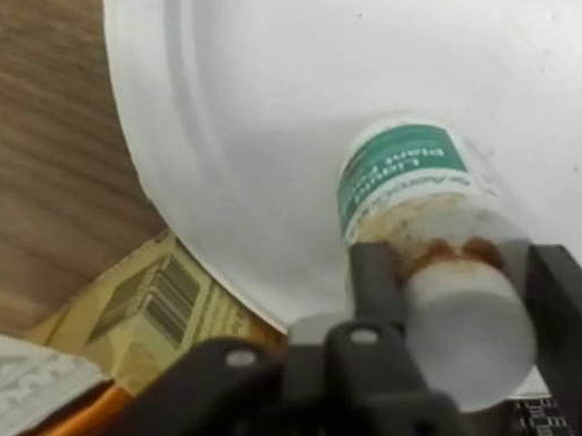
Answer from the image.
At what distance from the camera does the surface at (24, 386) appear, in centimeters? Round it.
The surface at (24, 386) is at a depth of 18 cm.
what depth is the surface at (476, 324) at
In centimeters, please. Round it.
Measured from the camera, the surface at (476, 324) is 15 cm away.
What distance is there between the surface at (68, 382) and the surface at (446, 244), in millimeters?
Between the surface at (68, 382) and the surface at (446, 244), the distance is 85 mm.
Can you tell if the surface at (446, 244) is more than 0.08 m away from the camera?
yes
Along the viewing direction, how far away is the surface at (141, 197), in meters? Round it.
The surface at (141, 197) lies at roughly 0.26 m from the camera.
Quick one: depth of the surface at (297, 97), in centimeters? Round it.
The distance from the camera to the surface at (297, 97) is 24 cm.
